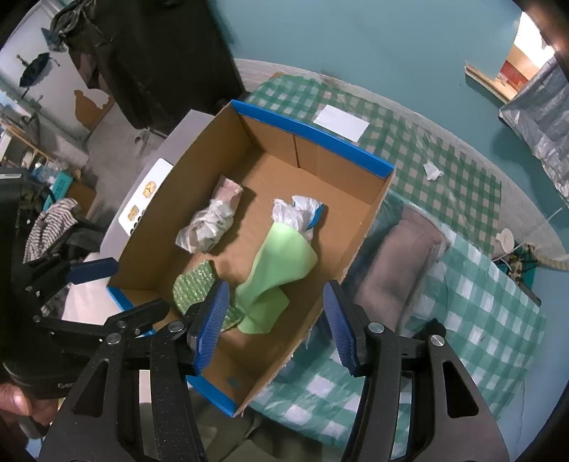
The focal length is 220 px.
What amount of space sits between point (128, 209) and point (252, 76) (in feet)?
3.32

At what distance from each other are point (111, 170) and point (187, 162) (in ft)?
5.93

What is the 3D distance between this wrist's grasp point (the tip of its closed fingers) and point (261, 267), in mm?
130

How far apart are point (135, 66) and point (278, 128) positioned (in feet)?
2.50

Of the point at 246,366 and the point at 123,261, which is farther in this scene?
the point at 246,366

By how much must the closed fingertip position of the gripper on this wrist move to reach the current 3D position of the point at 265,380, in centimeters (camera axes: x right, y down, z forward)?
(-1.1, 11.1, 4.9)

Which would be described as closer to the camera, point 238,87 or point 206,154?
point 206,154

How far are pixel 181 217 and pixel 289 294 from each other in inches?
7.46

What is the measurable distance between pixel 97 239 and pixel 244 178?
105.5 cm

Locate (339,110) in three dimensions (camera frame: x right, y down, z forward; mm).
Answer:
(254, -474, 751)

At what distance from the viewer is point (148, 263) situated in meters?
0.28

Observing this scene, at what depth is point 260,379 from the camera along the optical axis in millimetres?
227

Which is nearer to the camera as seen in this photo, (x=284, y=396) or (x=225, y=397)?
(x=225, y=397)

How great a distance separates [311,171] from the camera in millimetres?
323

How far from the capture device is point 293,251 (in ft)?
0.85

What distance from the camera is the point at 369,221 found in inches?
8.01

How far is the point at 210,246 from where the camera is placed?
0.992 ft

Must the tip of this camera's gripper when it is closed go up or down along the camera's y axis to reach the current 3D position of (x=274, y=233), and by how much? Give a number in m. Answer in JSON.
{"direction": "up", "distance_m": 0.032}

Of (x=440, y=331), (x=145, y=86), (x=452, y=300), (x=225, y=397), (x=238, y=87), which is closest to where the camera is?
(x=225, y=397)

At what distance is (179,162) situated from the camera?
24.6 centimetres

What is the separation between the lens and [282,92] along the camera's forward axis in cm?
82.3

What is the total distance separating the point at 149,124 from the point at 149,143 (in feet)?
1.70

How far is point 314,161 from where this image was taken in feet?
0.94

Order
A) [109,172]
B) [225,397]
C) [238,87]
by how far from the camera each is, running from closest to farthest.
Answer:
1. [225,397]
2. [238,87]
3. [109,172]

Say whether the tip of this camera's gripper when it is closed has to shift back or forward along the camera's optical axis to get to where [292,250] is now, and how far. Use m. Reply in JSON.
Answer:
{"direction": "forward", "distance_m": 0.129}

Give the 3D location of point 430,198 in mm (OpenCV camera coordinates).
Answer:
(529, -106, 609)

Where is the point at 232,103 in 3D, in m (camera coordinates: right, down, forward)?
(-0.059, -0.171, 0.259)
